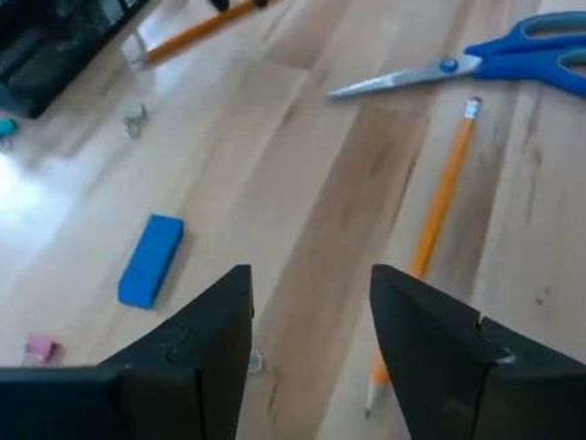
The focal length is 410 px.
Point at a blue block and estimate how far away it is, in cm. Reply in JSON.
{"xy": [149, 258], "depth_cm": 22.0}
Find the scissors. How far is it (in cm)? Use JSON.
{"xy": [521, 63], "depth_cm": 25.2}
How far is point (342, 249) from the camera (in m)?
0.213
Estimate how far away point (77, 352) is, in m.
0.201
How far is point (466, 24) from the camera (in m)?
0.292
